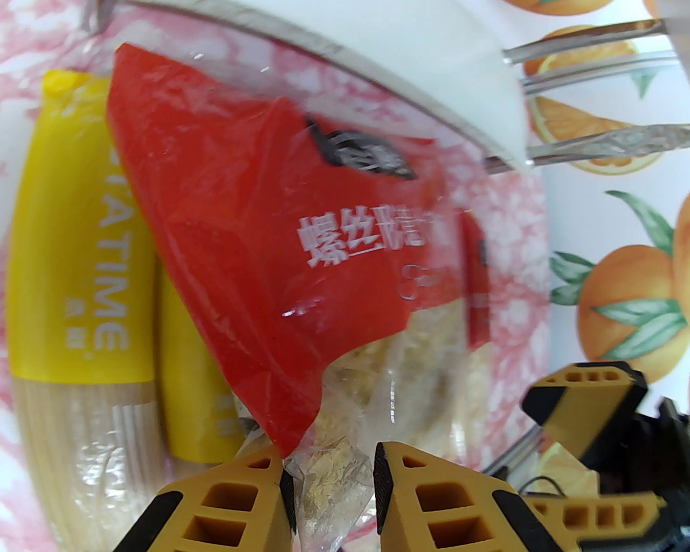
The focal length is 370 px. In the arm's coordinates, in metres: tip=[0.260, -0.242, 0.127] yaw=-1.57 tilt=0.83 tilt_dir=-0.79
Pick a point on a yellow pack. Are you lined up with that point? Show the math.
Yellow pack: pixel (82, 257)
Going straight down, the gripper lands at: (201, 386)
Error right in the image ≈ -0.058 m
Error up in the image ≈ 0.057 m
Image right, in the arm's axes = (cos(yaw), sin(yaw)) = (cos(-1.57), sin(-1.57)) = (0.001, -1.000)
Image up, in the arm's axes = (-sin(yaw), cos(yaw)) = (1.000, 0.001)
Move = error right × image right + error up × image up = -0.058 × (0.001, -1.000) + 0.057 × (1.000, 0.001) = (0.057, 0.058) m
Goal = tip + move = (0.260, -0.242) + (0.057, 0.058) = (0.317, -0.184) m
Distance to move = √(0.057² + 0.058²) = 0.081 m
Lined up (within 0.02 m)? 0.081 ≥ 0.02, so no
